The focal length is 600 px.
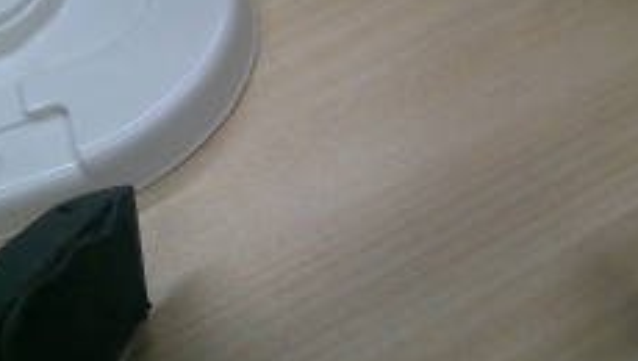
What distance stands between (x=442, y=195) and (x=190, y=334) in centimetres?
5.1

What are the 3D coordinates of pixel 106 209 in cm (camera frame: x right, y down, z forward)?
(-2.9, 0.4, 8.4)

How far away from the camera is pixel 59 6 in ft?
0.424

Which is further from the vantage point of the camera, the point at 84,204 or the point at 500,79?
the point at 500,79

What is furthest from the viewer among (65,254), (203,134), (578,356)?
(203,134)

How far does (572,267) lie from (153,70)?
0.274 ft

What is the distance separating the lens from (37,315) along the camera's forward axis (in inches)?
2.62

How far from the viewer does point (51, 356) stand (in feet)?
0.225

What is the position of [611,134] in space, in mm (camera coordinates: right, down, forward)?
(58, -9, 115)

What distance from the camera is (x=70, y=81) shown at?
0.113 meters

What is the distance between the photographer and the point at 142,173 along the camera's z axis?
112mm

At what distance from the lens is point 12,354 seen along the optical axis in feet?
0.205

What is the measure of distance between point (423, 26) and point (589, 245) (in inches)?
2.27

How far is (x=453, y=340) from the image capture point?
10.0 centimetres

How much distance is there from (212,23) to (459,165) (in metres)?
0.055

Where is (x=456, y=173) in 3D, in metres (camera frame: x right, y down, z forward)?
(0.026, -0.001, 0.114)

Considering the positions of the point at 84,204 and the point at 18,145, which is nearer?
the point at 84,204

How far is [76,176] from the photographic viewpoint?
0.107 meters

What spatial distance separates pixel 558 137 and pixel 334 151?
4.4 centimetres

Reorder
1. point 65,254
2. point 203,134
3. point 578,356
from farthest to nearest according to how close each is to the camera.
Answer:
point 203,134 → point 578,356 → point 65,254

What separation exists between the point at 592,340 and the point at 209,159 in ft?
0.250

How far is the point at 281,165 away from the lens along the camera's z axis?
0.384ft
